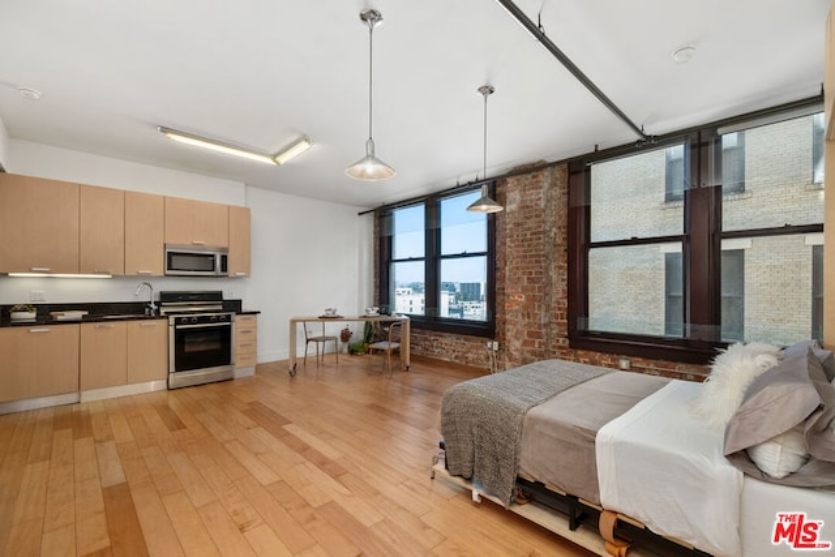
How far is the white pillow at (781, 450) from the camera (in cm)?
132.8
